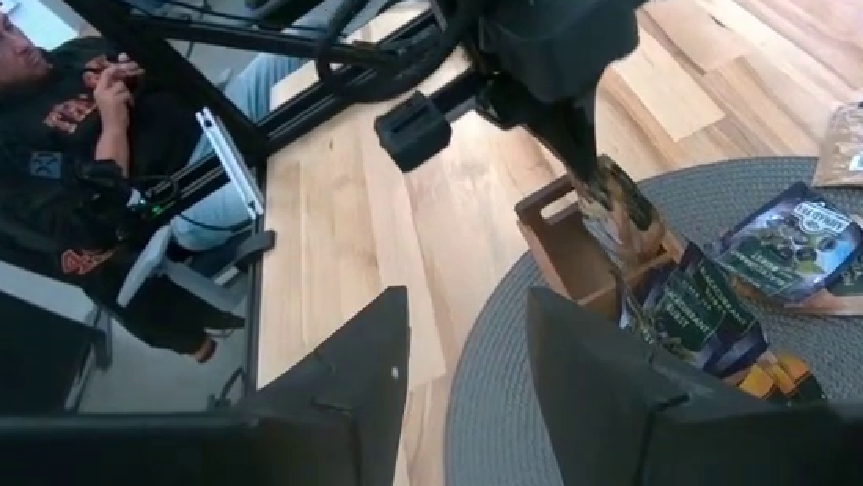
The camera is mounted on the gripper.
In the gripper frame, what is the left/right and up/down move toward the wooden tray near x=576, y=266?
101 millimetres right and 106 millimetres down

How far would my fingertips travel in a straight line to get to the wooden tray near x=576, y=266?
282 millimetres

